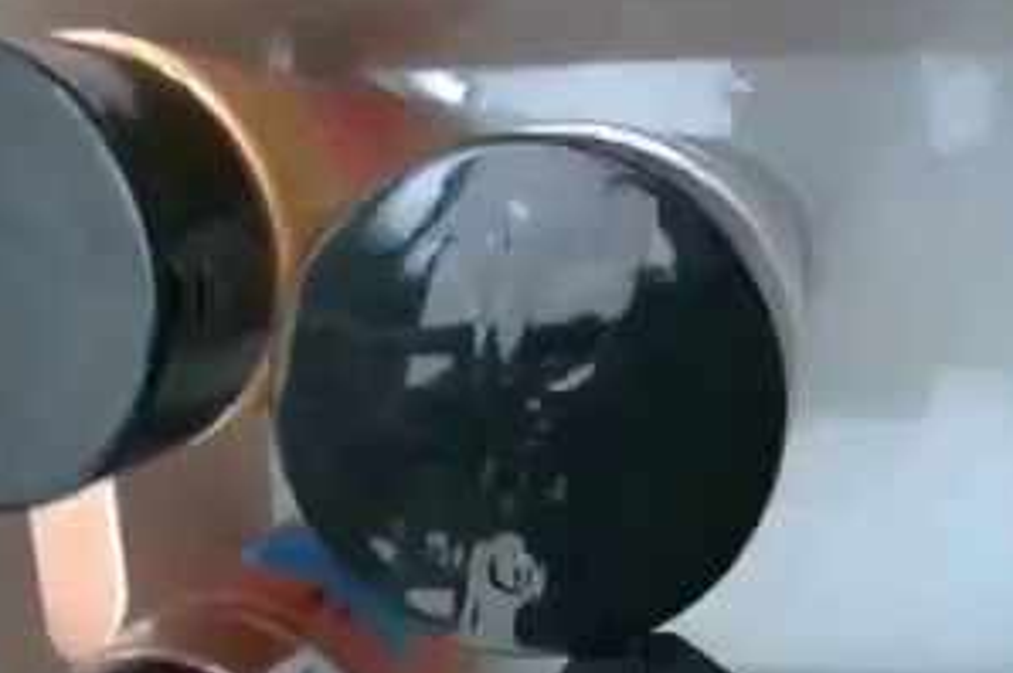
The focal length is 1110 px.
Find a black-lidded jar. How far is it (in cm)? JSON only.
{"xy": [531, 389], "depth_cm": 9.2}
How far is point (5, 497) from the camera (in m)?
0.103
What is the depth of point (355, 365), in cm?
9.5
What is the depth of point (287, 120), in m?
0.120
